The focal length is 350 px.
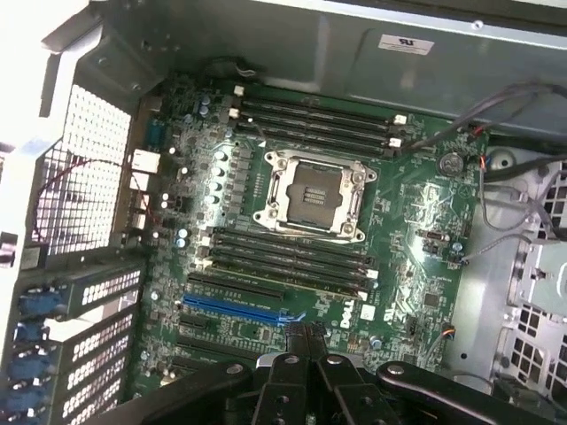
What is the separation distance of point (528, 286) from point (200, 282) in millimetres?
258

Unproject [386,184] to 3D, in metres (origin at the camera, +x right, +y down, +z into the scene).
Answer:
(0.095, -0.030, 0.318)

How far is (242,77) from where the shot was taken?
1.039ft

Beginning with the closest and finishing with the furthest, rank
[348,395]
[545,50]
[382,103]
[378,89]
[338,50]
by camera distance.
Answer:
[348,395] < [545,50] < [338,50] < [378,89] < [382,103]

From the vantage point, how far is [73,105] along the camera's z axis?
8.77 inches

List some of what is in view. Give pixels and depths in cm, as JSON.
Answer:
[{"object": "motherboard", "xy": [425, 222], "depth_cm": 31.6}]

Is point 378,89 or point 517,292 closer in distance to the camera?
point 378,89

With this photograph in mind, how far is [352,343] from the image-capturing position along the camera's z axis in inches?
12.62

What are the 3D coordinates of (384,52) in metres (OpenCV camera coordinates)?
(0.067, -0.107, 0.226)

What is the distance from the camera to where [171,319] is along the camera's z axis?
1.089 feet

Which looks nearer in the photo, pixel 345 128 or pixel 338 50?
pixel 338 50

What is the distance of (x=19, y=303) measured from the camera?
8.13 inches

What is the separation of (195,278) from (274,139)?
14.8 cm

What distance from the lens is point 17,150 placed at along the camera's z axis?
0.606ft

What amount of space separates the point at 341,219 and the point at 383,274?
6.4 centimetres

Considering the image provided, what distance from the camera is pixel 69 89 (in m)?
0.197

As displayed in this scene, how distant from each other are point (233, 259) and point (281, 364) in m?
0.228

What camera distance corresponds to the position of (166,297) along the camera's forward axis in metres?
0.332
